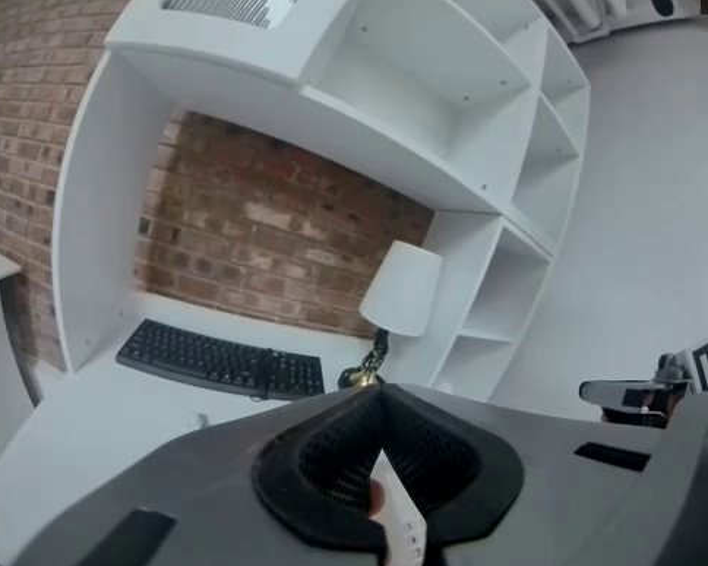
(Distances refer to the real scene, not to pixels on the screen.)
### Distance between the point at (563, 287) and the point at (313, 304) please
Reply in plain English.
94.8 cm or so.

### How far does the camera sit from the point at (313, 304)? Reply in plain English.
Around 64.8 cm.

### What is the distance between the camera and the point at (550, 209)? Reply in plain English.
Close to 48.6 cm.

